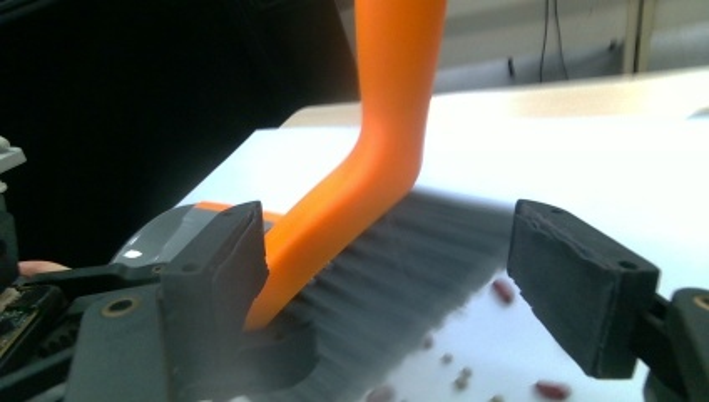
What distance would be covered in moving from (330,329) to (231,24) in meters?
1.282

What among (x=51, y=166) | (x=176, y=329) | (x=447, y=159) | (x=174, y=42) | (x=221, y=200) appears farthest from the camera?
(x=174, y=42)

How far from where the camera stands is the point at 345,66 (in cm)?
132.9

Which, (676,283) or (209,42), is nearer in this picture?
(676,283)

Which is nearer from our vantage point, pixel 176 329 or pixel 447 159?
pixel 176 329

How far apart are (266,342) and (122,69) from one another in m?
1.196

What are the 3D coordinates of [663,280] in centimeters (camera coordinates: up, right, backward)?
(-4.3, 16.4, -19.2)

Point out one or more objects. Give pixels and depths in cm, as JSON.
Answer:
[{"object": "dark bristles", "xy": [402, 258], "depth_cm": 27.3}]

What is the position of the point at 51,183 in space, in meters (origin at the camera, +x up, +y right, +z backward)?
(0.043, -0.779, -0.927)

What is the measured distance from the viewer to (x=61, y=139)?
0.933m

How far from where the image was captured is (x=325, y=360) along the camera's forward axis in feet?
0.764

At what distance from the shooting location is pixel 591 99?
0.358 meters

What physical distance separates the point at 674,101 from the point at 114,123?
1.197 meters

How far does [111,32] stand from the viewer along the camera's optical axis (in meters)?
0.998

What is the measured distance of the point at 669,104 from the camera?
0.311 meters

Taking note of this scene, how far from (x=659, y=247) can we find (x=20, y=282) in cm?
31.4

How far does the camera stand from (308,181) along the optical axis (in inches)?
16.06

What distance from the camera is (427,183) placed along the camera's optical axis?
1.073 ft
